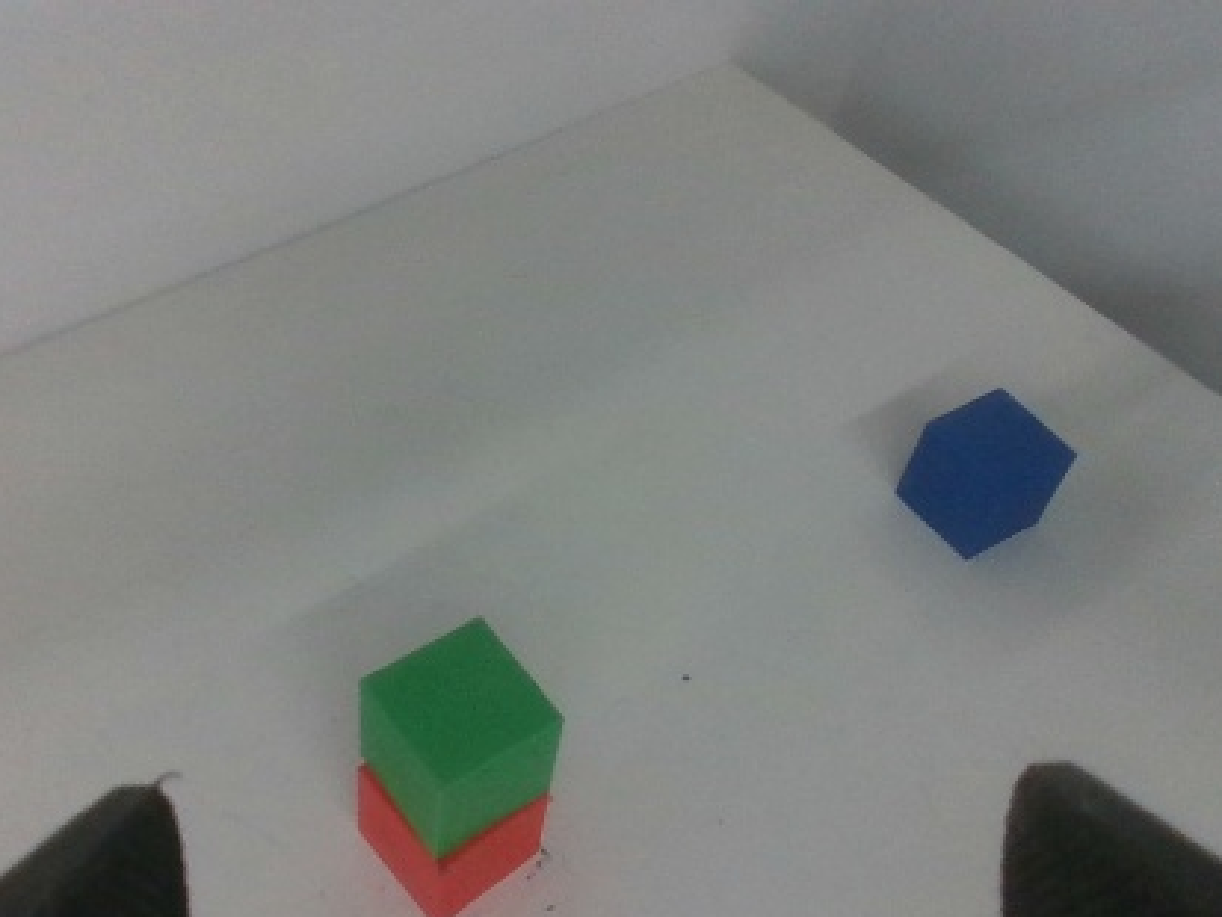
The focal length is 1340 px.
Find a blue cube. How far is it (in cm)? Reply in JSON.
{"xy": [986, 471], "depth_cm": 61.3}
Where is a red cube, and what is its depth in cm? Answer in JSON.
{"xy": [445, 885], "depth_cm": 48.1}
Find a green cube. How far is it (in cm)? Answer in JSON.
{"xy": [463, 714], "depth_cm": 43.6}
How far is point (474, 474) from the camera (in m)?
0.67
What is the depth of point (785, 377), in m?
0.72
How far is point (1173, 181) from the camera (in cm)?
87.3
